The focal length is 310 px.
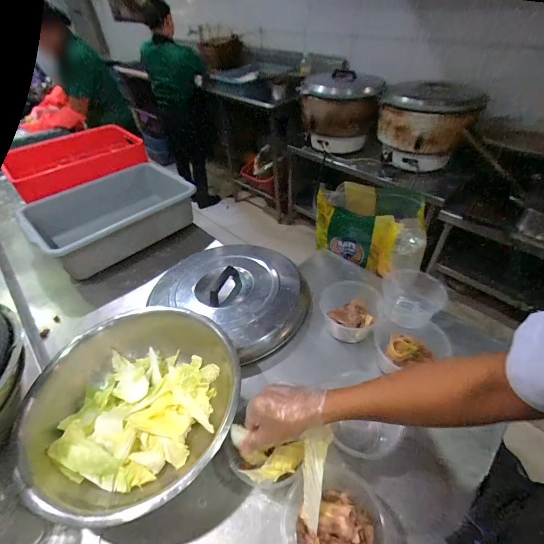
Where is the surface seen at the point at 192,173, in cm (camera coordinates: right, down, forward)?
(-70.4, -86.8, 269.9)

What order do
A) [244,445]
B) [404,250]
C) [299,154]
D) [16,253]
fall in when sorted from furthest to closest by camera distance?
[299,154] > [16,253] > [404,250] > [244,445]

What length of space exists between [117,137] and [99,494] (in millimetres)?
1242

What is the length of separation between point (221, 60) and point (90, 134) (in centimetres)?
132.6

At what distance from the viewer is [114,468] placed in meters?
0.52

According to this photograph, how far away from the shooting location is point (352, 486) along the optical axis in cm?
53.4

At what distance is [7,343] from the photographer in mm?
548

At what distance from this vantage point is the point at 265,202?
2387mm

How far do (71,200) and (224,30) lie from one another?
2.01m

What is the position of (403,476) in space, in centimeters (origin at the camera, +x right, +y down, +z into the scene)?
(23.3, 36.2, 54.0)

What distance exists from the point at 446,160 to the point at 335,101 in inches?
24.47

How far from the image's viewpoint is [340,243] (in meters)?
0.91

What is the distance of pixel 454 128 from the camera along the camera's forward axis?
133.9 cm

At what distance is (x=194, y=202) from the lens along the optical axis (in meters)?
2.58

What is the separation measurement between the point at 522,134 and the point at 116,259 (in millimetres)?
1570

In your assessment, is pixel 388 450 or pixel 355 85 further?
pixel 355 85

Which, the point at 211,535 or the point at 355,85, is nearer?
the point at 211,535

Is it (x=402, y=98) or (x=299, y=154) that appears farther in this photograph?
(x=299, y=154)

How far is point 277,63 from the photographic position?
195.8 cm

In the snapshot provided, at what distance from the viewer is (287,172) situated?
2.05m

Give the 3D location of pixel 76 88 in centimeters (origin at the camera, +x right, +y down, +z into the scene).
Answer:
(-127.3, -119.7, 199.1)

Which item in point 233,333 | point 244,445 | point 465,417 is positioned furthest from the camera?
point 233,333

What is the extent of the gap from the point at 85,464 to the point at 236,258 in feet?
1.90
